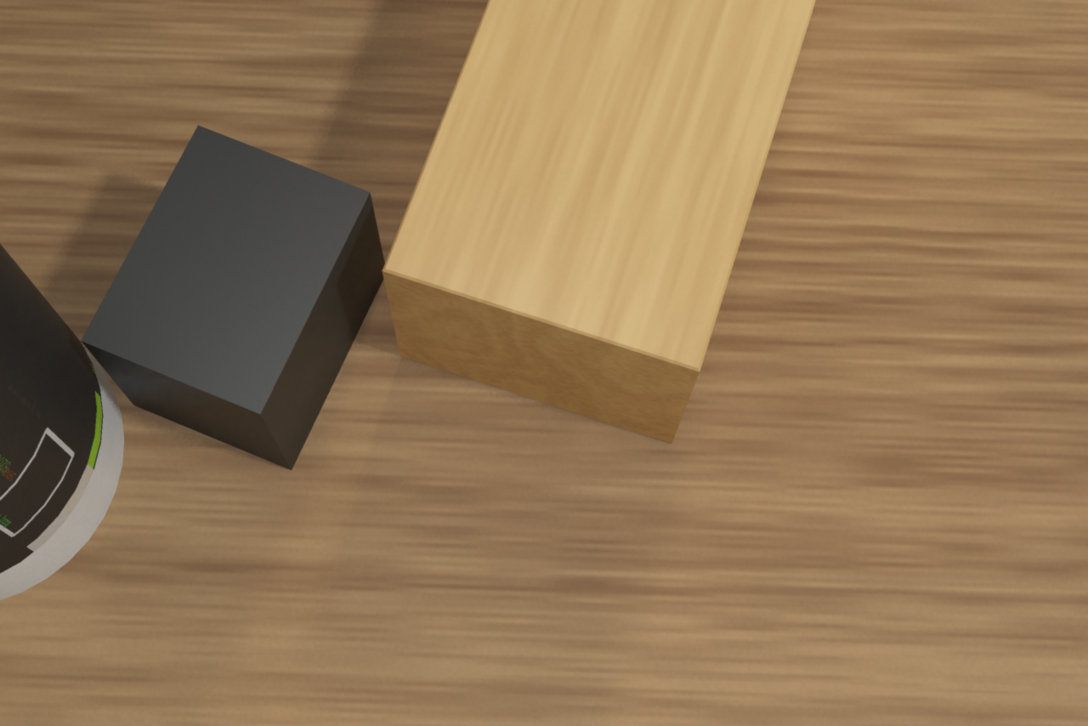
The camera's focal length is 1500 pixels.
From the viewpoint of this photo, the block seen at (240, 297) is 23.9 cm away.
From the look of it, the point at (210, 313) is 23.8 cm from the camera.
From the viewpoint of this photo, the point at (318, 422) is 27.0 cm away.
Relative to the camera, the point at (272, 215) sits at a depth of 24.4 cm.
The point at (272, 215) and the block seen at (240, 297) are 1.5 cm apart.
Of the point at (593, 518) and the point at (53, 399), the camera is closer to the point at (53, 399).
The point at (627, 315) appears at a camera distance of 23.2 cm.
